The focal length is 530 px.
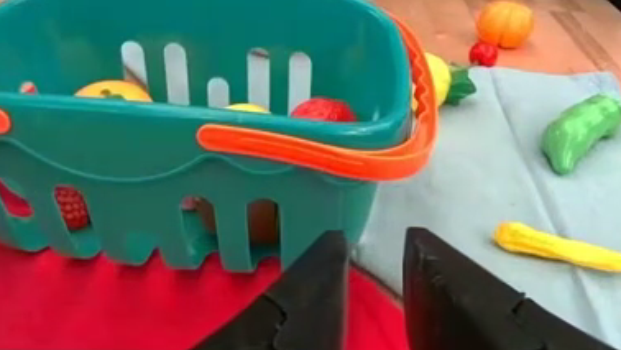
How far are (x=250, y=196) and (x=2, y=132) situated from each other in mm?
92

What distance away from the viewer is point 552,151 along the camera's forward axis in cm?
33.8

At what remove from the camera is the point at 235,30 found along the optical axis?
32.7 centimetres

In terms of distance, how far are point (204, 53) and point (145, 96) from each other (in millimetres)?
47

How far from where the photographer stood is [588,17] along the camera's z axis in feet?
1.964

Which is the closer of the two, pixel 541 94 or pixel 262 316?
pixel 262 316

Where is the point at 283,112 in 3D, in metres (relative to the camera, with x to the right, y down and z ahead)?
(-0.017, -0.041, 0.346)

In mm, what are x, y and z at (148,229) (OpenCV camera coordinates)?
(-69, 23, 232)

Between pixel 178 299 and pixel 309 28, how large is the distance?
17.3cm

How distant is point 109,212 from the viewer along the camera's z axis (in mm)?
223

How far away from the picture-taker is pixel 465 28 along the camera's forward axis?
54.7 cm

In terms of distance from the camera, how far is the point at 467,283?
78 millimetres

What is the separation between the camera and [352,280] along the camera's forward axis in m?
0.257

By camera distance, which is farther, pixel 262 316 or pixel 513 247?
pixel 513 247

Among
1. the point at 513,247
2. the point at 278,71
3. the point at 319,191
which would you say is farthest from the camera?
the point at 278,71

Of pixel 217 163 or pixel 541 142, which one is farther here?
pixel 541 142

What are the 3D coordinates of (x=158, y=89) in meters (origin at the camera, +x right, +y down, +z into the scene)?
(-0.098, -0.055, 0.347)

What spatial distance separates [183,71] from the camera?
1.121ft

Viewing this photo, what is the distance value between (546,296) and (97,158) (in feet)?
0.684

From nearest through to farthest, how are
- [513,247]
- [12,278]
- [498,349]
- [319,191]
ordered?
[498,349] → [319,191] → [12,278] → [513,247]

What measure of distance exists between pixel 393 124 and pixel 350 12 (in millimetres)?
127

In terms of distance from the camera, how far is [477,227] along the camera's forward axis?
29.3 centimetres

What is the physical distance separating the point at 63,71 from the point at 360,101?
0.592 ft
